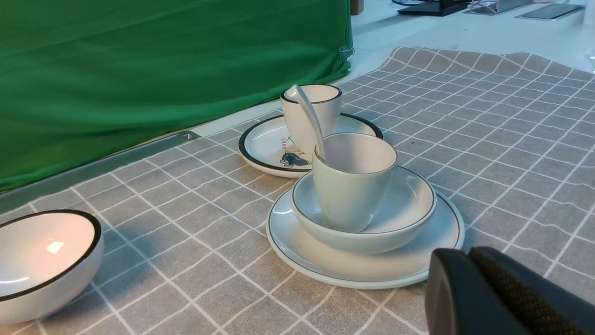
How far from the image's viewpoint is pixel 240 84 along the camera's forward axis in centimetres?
72.5

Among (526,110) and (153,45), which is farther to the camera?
(526,110)

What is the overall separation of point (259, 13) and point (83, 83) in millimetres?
307

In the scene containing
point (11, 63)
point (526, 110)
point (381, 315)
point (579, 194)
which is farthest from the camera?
point (526, 110)

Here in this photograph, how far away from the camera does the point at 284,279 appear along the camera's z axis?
1.187 ft

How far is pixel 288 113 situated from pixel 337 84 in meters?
0.333

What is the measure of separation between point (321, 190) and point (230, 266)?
10.8 cm

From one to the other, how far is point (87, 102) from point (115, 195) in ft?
0.507

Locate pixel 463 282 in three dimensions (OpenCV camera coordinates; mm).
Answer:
(37, 25, 96)

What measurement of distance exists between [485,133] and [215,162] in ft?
1.241

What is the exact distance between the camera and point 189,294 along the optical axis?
0.351 metres

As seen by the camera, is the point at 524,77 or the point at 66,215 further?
the point at 524,77

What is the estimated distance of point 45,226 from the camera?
0.375 meters

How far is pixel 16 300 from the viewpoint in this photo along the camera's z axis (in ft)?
0.950

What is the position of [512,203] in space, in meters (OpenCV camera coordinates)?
(0.224, 0.032, 0.443)

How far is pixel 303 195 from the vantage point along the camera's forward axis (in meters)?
0.398

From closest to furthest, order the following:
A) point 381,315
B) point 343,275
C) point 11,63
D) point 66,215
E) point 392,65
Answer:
point 381,315
point 343,275
point 66,215
point 11,63
point 392,65

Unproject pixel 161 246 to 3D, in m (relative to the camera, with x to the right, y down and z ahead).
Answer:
(-0.135, 0.072, 0.411)

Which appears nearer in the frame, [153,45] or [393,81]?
[153,45]

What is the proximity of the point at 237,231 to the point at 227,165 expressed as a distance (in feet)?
0.484

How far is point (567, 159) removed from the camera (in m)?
0.517

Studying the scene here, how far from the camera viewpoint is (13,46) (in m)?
0.495

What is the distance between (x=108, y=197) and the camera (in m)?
0.496
